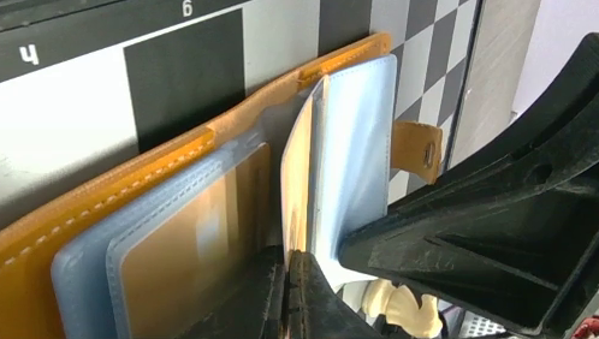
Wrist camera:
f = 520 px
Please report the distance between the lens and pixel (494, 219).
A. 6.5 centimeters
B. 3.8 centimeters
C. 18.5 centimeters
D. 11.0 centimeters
C. 18.5 centimeters
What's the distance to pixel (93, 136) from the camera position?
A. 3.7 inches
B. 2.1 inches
A. 3.7 inches
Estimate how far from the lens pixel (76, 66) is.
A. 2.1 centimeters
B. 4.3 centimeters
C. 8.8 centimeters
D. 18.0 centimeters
C. 8.8 centimeters
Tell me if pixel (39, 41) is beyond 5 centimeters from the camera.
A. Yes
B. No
A. Yes
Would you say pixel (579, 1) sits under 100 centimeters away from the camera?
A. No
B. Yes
B. Yes
